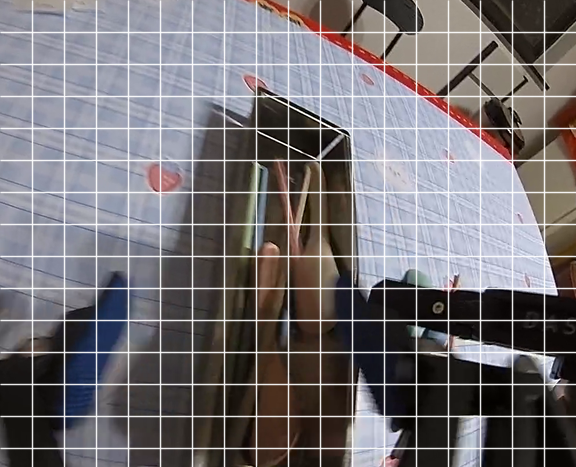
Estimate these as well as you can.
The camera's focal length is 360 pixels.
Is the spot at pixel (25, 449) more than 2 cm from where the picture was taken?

yes

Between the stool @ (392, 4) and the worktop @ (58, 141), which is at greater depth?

stool

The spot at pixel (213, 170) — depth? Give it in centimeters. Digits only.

26.5

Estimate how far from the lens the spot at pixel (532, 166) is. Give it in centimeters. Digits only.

175.5

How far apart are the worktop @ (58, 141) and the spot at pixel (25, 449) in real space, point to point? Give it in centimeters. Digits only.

21.7

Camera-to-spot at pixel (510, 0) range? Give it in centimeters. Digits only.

117.5

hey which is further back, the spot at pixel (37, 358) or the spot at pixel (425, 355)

spot at pixel (425, 355)

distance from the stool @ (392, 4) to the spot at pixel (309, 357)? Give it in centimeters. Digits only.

113.6

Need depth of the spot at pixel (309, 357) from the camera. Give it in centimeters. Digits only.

23.9

